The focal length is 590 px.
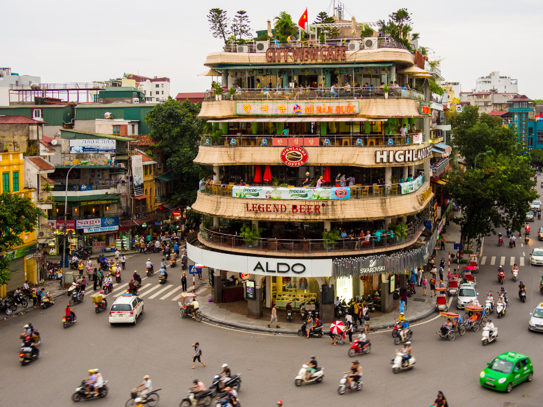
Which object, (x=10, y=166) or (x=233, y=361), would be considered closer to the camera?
(x=233, y=361)

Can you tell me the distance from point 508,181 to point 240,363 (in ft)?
117

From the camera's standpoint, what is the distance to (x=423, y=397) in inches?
1038

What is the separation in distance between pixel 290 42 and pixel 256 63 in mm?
3042

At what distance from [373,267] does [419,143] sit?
1113 centimetres

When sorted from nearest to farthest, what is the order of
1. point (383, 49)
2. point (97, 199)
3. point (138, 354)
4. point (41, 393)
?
point (41, 393), point (138, 354), point (383, 49), point (97, 199)

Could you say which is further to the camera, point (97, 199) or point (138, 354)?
point (97, 199)

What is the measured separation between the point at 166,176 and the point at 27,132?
2085 centimetres

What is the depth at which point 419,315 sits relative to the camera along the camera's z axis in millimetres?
38768

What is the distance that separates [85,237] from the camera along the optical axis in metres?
58.5

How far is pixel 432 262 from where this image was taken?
1980 inches

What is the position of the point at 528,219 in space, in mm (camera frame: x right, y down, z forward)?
(33247, 2033, 75987)

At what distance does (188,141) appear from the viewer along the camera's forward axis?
226 ft

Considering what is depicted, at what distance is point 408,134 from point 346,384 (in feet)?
62.6

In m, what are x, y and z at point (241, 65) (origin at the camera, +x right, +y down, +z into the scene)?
(-2.01, -9.26, 39.35)

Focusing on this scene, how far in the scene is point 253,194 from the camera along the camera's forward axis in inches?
1469

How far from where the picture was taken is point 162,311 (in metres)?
40.5

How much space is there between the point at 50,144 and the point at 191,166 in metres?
15.7

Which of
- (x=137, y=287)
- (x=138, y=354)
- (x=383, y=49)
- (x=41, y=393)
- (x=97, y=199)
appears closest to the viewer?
(x=41, y=393)

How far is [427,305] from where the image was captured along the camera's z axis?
4106 cm

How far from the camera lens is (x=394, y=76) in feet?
130

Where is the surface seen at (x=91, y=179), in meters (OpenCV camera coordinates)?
(-18.50, -2.45, 60.07)

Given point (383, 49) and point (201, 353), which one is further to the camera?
point (383, 49)
